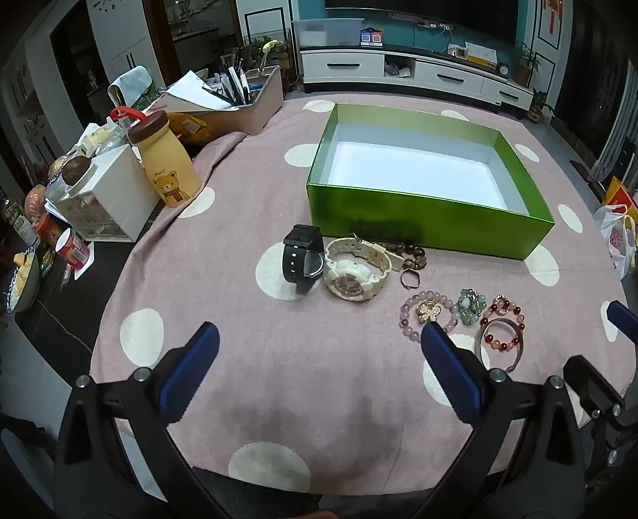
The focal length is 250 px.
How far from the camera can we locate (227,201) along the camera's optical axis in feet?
1.056

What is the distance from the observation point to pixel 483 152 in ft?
1.055

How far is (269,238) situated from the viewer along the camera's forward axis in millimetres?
278

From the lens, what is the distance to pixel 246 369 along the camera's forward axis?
0.644 feet

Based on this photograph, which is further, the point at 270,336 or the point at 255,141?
the point at 255,141

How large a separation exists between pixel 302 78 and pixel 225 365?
1.968m

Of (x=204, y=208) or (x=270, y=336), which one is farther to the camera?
(x=204, y=208)

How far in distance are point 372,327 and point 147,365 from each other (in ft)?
0.781

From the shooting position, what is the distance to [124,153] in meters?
0.245

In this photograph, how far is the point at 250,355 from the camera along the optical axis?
0.668 ft

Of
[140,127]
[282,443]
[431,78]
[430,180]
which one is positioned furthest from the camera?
[431,78]

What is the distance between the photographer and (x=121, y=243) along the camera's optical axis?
0.297 metres

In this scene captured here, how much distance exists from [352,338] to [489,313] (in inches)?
5.70

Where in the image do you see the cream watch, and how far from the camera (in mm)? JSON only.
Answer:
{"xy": [355, 272], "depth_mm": 200}

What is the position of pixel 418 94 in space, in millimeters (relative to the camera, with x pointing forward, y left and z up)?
(1532, -795, 1255)

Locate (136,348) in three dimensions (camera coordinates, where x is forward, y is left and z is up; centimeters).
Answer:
(20.4, 20.5, -10.7)

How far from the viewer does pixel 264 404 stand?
178mm

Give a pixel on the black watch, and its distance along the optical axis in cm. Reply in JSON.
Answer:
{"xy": [305, 260], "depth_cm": 19.1}

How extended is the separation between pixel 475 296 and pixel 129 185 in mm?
463
